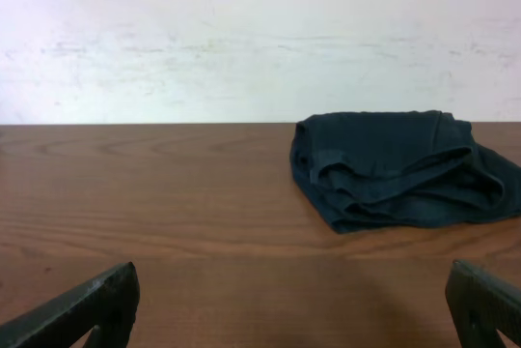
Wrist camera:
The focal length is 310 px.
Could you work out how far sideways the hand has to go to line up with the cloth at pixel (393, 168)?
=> 12.8 cm right
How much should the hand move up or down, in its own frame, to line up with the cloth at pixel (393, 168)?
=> 8.9 cm down
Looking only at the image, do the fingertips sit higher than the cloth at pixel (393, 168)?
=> no
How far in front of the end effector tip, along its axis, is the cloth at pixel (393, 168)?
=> 29.3 cm
